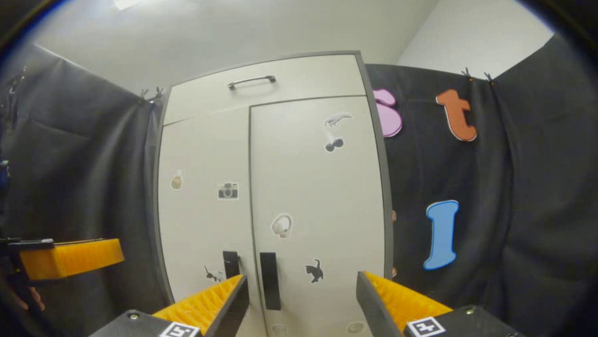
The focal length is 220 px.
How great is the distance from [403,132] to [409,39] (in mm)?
1980

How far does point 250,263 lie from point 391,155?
0.605 m

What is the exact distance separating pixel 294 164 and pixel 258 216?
13.2 cm

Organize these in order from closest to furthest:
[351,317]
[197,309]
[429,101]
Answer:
[197,309] → [351,317] → [429,101]

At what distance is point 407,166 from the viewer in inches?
27.67

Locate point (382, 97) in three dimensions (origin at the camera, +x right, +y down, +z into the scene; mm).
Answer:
(324, -320, 762)

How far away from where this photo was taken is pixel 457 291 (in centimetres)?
60.6

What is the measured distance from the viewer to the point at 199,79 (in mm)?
503

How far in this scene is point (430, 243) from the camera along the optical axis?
2.155 ft

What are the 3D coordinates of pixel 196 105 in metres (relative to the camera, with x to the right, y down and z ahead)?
(-0.253, -0.182, 0.476)

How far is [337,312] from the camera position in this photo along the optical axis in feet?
1.087

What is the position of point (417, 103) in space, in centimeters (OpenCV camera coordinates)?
(47.6, -30.7, 74.4)

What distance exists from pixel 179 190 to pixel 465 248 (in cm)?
100.4

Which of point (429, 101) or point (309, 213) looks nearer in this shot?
point (309, 213)

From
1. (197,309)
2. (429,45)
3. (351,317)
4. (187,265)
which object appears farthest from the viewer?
(429,45)

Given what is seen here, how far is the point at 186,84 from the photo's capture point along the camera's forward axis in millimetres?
505

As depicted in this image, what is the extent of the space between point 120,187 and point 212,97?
0.549 m

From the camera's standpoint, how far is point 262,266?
0.363 m

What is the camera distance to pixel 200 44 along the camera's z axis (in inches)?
61.73

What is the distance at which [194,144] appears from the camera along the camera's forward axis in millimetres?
444

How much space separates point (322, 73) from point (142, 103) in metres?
0.883

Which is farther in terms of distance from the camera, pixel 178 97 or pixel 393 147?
pixel 393 147

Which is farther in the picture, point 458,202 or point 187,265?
point 458,202
